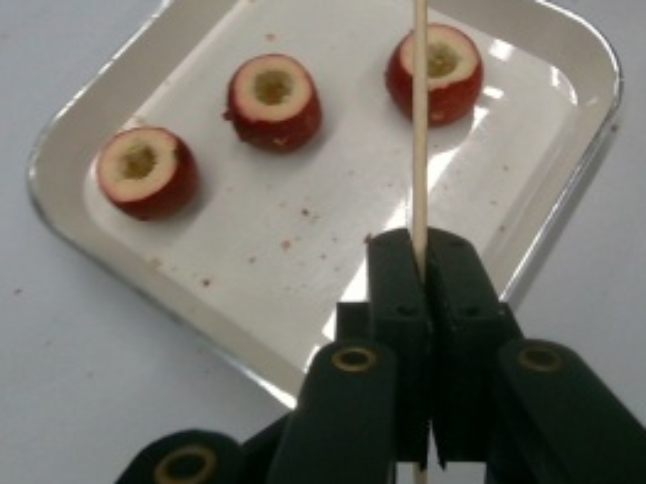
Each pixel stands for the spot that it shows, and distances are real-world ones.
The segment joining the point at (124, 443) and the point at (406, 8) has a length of seventeen centimetres.
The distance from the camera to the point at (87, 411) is sixteen centimetres.
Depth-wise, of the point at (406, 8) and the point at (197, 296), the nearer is the point at (197, 296).
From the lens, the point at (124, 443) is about sixteen centimetres away.
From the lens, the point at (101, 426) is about sixteen centimetres away.
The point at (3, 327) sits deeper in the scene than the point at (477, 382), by ten centimetres.
